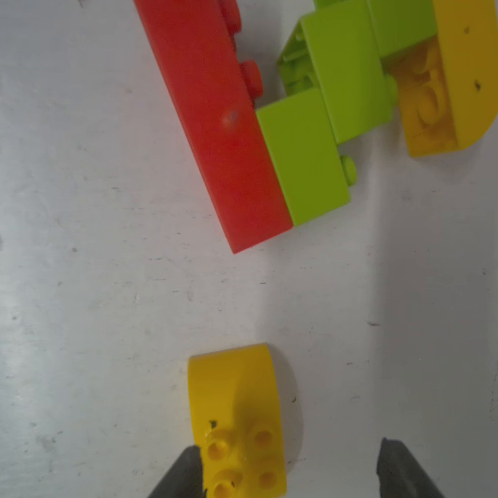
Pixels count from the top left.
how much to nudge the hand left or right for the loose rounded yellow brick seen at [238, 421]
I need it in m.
Roughly 0.014 metres to the left.
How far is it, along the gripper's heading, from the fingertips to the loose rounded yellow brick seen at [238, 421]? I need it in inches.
1.0 inches or so.
